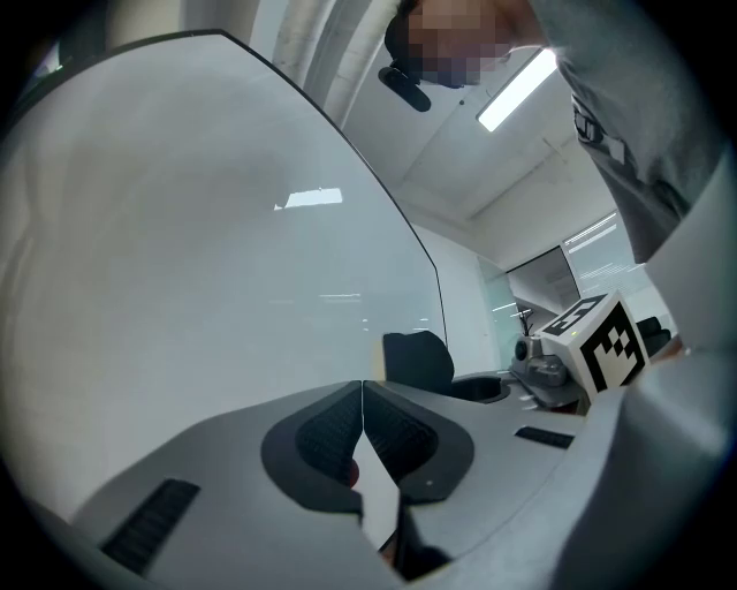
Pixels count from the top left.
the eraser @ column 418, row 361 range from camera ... 13 cm
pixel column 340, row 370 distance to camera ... 19 cm
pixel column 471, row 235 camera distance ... 253 cm
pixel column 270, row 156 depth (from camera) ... 15 cm
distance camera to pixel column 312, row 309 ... 18 cm
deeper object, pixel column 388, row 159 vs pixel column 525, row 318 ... pixel column 525, row 318
